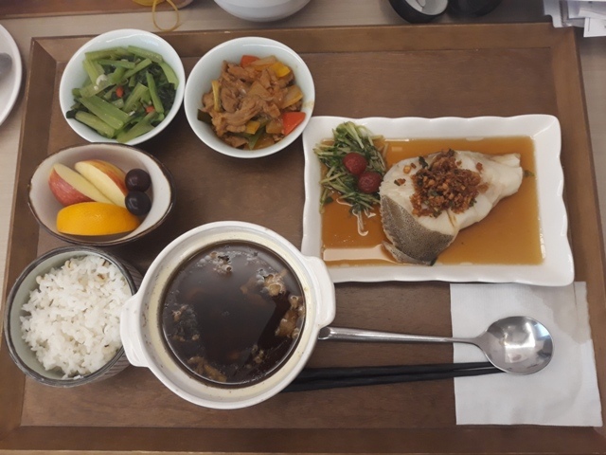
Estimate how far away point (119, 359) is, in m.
0.370
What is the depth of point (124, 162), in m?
0.403
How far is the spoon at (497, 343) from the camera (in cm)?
40.8
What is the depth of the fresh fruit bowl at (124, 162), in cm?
42.8
